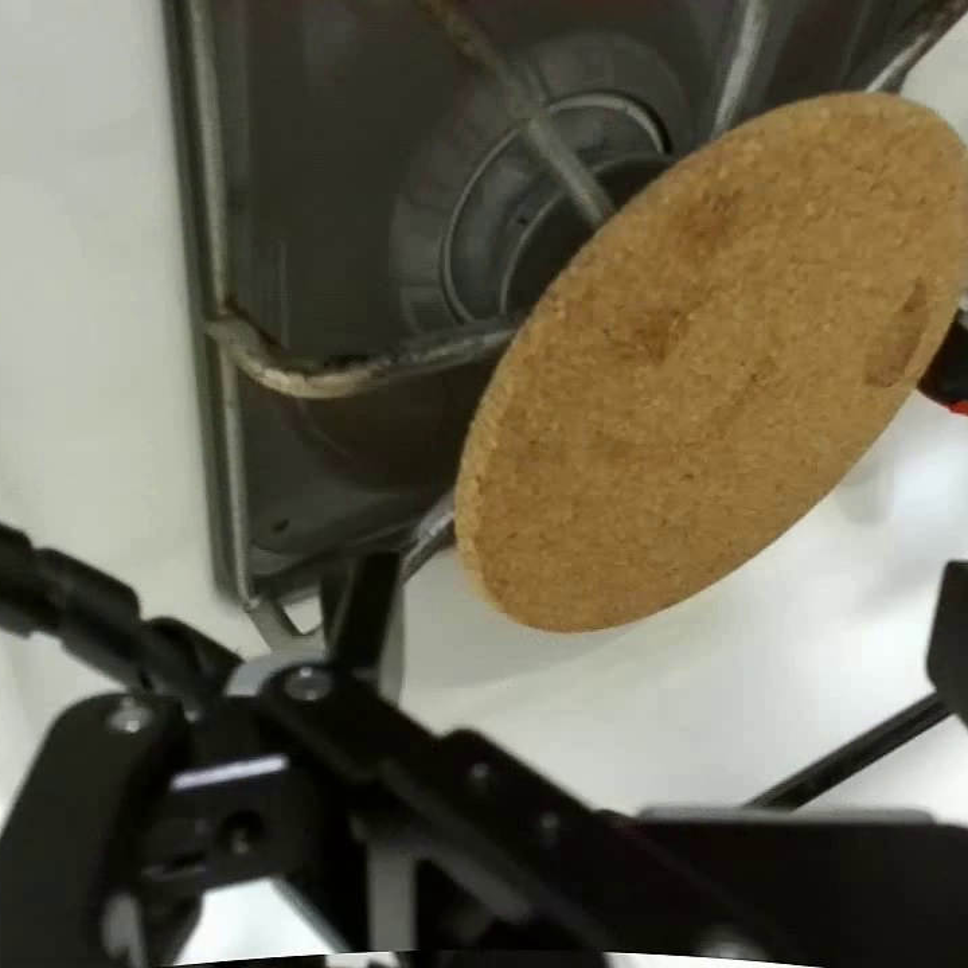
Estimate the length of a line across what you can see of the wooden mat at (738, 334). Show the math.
Real span ≈ 17.0 cm
Opposite edges: (490, 601), (940, 118)
Apparent span = √((940 - 490)² + (601 - 118)²) = 660 px
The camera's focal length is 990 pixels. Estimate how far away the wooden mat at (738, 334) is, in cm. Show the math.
Depth = focal length · real span / apparent span = 990 · 17.0 / 660 = 25.5 cm
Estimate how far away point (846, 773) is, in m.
0.380
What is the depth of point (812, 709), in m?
0.403
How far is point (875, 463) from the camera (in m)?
0.466
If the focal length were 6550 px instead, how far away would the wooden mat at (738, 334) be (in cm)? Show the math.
Depth = focal length · real span / apparent span = 6550 · 17.0 / 660 = 168.7 cm
